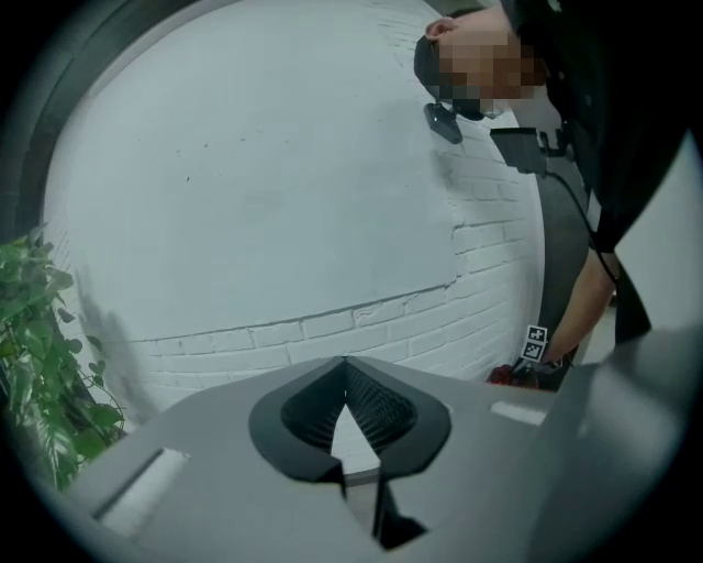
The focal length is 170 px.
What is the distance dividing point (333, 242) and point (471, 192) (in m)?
0.37

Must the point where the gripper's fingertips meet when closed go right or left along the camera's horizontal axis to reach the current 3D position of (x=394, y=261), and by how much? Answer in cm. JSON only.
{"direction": "right", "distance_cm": 8.3}

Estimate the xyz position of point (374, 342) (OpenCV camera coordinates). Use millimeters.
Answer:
(53, 149, 377)

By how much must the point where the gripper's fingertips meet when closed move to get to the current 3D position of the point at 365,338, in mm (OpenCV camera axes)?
(24, 82, 262)

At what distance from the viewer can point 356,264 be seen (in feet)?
1.09

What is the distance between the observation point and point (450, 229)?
13.65 inches

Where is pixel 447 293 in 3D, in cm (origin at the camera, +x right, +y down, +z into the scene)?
(23.9, 3.3, 37.9)

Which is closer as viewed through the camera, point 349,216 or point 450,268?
point 349,216

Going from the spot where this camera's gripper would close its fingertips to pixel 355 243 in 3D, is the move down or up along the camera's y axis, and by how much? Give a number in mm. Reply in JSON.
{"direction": "up", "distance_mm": 125}

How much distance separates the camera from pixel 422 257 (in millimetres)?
348

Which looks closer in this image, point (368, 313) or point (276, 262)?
point (276, 262)

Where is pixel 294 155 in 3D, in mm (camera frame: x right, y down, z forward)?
(-112, -246, 274)

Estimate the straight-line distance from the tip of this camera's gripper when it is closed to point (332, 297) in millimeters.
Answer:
235

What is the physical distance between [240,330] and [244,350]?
0.180 feet

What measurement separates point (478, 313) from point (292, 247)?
20.35 inches

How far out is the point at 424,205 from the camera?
32.7 centimetres

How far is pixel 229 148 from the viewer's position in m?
0.25

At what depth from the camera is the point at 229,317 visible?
320 mm

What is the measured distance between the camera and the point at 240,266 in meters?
0.30

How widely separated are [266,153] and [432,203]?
0.37m

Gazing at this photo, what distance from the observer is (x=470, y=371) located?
1.468 ft

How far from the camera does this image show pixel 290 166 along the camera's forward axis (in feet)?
0.91

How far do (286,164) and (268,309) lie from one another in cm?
29.9

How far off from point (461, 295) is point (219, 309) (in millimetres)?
592
